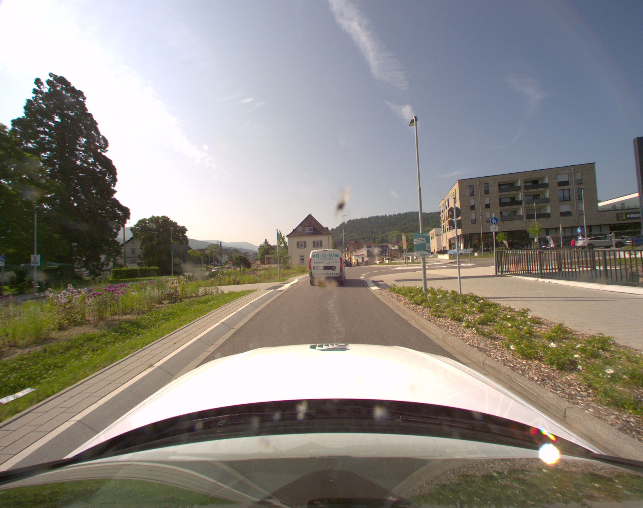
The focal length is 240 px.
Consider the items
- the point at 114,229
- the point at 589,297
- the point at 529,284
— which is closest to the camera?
the point at 589,297

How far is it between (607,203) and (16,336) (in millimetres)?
86075

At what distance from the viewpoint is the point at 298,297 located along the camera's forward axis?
8.68 meters

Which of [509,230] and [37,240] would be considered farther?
[509,230]

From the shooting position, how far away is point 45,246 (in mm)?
22330

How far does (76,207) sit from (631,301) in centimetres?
4938

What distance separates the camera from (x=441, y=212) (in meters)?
75.3

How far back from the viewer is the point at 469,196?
53255 mm

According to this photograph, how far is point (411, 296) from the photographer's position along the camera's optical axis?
7.49 metres

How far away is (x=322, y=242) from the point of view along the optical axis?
2458 inches

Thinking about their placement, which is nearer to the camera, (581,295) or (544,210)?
(581,295)

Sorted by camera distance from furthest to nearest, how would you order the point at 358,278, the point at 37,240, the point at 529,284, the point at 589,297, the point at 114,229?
the point at 114,229 > the point at 37,240 > the point at 358,278 > the point at 529,284 > the point at 589,297

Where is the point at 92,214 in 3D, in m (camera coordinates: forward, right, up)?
(34.38, -33.40, 5.42)

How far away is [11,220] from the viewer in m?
21.1

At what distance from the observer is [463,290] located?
9.23 meters

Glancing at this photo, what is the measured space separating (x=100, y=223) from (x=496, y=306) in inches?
1870

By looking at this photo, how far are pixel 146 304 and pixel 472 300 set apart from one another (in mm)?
9707

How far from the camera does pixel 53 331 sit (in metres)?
4.64

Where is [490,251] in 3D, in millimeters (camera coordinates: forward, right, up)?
(48758, 33320, 296)

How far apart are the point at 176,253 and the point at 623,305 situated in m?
64.9

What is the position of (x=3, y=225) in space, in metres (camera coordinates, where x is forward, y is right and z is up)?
(20.69, -27.75, 2.30)

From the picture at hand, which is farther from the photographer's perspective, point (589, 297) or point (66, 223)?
point (66, 223)

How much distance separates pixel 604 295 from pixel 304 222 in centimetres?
6070
